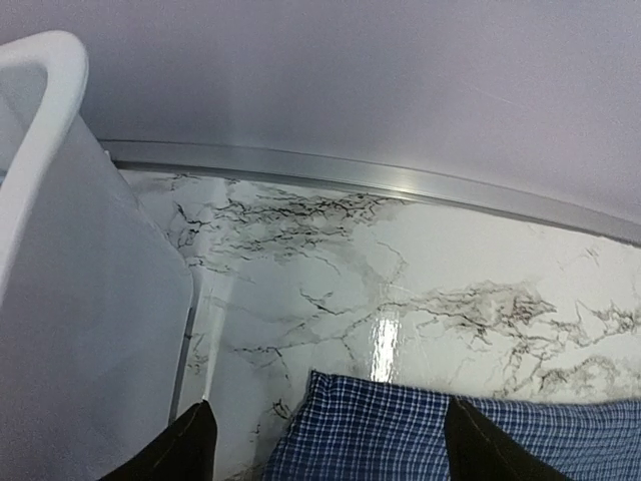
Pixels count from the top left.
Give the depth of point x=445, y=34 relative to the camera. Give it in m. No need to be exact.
0.13
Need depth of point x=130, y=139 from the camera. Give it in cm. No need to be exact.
26
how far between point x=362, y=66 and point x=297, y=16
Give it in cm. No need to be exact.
4
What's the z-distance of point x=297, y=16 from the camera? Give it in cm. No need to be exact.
14
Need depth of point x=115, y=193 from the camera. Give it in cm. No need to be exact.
10
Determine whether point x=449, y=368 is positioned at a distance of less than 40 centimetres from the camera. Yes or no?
Yes
